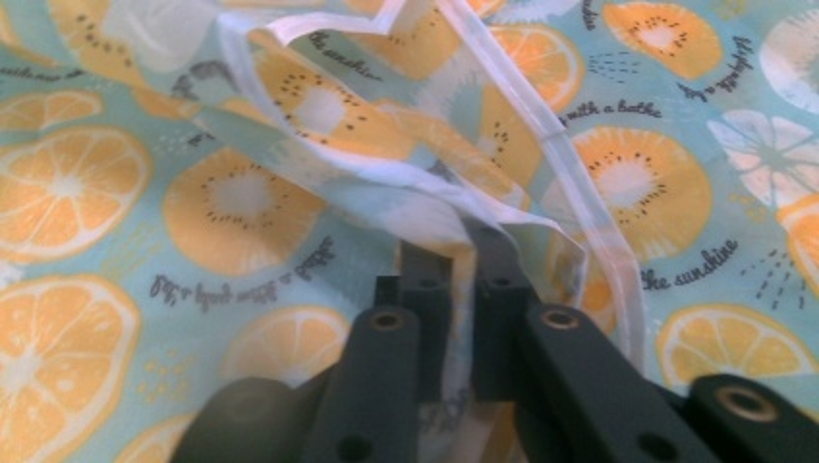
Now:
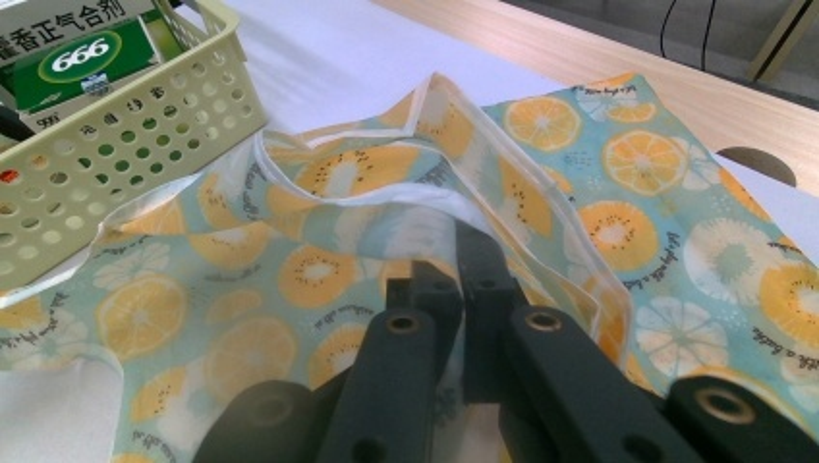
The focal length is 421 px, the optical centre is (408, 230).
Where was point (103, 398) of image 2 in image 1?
out of view
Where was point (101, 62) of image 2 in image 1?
out of view
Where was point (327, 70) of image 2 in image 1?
out of view
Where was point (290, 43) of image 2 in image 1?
out of view
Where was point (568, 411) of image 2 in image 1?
on the gripper
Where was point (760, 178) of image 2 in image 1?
out of view
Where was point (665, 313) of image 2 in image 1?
[745, 131]
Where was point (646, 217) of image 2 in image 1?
[701, 19]
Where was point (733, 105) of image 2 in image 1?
out of view
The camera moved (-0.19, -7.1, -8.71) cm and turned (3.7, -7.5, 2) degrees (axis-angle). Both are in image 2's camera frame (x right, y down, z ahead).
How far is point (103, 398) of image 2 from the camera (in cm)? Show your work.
Match in image 1: out of view, so can't triangulate
Depth ≈ 22.4 cm
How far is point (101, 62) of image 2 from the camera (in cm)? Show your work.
Match in image 1: out of view, so can't triangulate
Depth ≈ 26.5 cm
